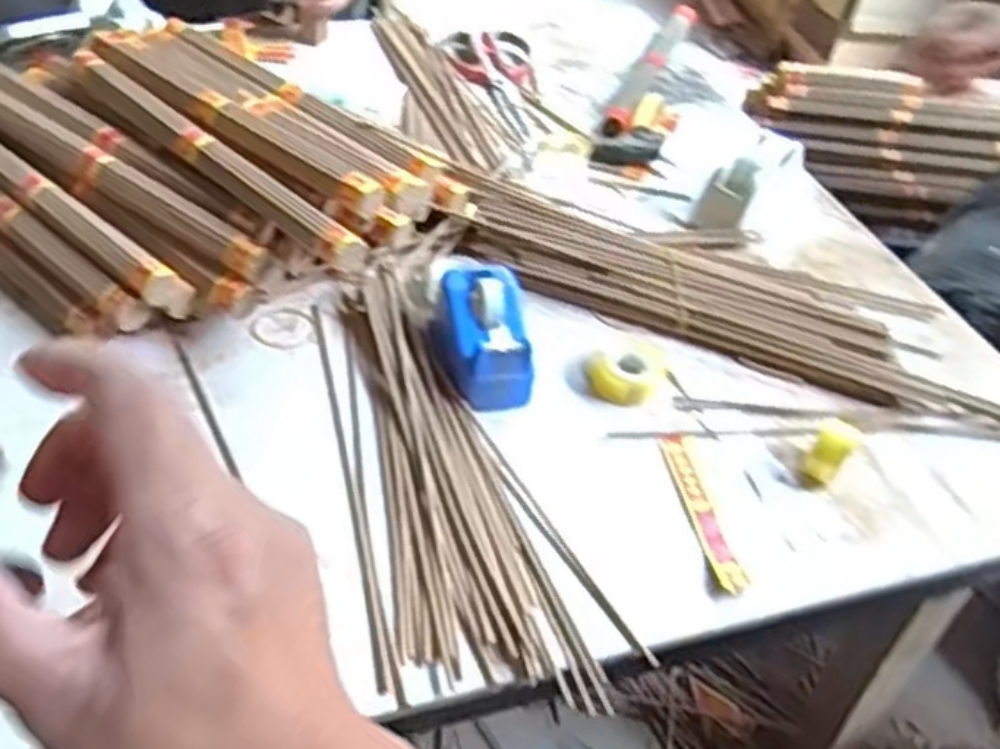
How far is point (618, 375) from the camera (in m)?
0.699
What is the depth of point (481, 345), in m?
0.664
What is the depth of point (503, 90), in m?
1.008
